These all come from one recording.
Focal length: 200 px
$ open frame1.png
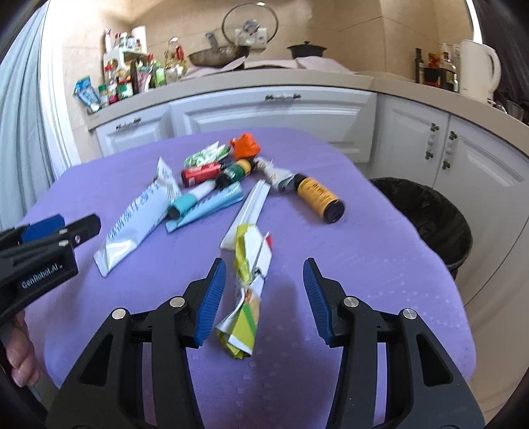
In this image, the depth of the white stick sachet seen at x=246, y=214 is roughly 18 cm.
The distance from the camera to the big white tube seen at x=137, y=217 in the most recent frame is 16 cm.
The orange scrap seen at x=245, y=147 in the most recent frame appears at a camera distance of 30 cm.
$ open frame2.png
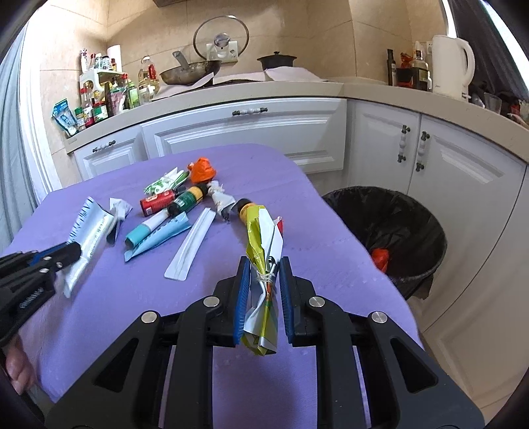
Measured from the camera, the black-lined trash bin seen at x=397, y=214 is 40 cm away.
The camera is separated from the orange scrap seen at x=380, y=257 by 37 cm.
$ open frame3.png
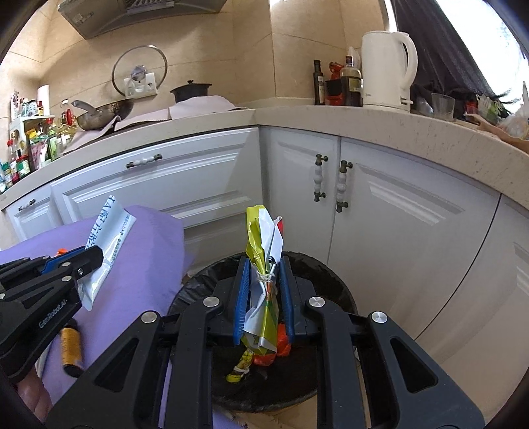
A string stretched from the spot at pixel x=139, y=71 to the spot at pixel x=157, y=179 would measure 71 cm.
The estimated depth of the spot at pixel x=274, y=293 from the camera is 11 cm.
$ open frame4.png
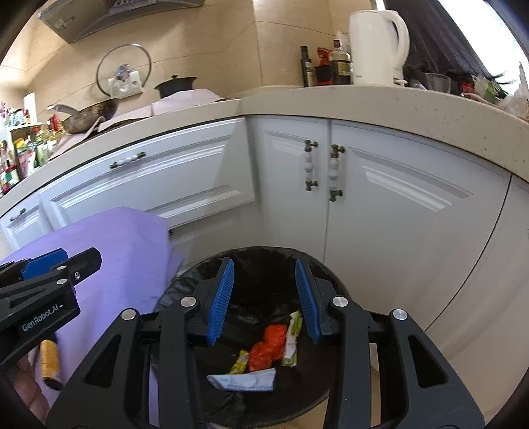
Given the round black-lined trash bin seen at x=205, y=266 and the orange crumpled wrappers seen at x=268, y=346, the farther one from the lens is the round black-lined trash bin.
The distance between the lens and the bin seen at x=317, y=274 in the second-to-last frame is 32 cm.
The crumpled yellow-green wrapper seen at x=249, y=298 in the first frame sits 11 cm from the camera.
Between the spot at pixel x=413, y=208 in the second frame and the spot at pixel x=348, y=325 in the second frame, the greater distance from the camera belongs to the spot at pixel x=413, y=208 in the second frame.
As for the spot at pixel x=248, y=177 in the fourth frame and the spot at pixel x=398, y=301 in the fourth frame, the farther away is the spot at pixel x=248, y=177 in the fourth frame.
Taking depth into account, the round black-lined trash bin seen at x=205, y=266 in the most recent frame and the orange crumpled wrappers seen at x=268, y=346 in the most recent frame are 17 cm apart.
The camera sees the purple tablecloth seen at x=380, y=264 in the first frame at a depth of 13 cm.
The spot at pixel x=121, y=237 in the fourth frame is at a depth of 26 cm.
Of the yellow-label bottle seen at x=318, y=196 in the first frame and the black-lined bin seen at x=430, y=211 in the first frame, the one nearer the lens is the yellow-label bottle.
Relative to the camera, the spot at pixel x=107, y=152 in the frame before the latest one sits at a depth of 49 cm.
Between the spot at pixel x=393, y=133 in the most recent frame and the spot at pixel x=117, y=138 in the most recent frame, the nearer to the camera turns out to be the spot at pixel x=393, y=133 in the most recent frame.
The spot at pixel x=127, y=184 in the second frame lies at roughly 37 cm from the camera.
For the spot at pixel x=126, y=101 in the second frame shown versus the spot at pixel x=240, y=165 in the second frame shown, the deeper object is the spot at pixel x=126, y=101 in the second frame shown.
